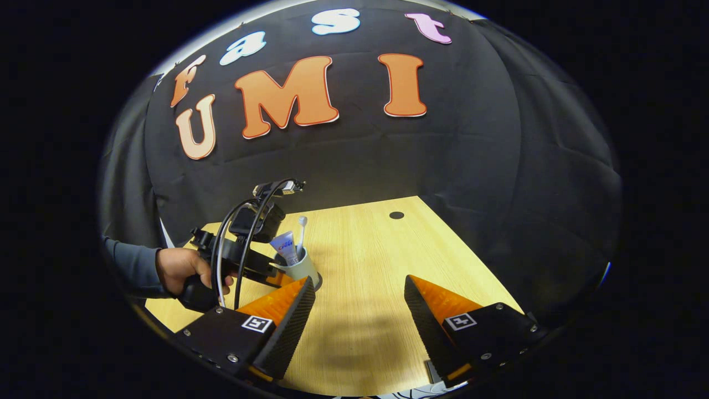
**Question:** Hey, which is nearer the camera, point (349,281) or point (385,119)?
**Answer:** point (349,281)

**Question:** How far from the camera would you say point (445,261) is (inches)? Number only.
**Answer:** 15.2

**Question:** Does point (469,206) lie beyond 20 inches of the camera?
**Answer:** yes

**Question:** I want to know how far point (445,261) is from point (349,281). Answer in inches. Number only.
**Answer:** 9.6

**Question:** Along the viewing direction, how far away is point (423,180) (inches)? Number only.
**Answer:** 26.8

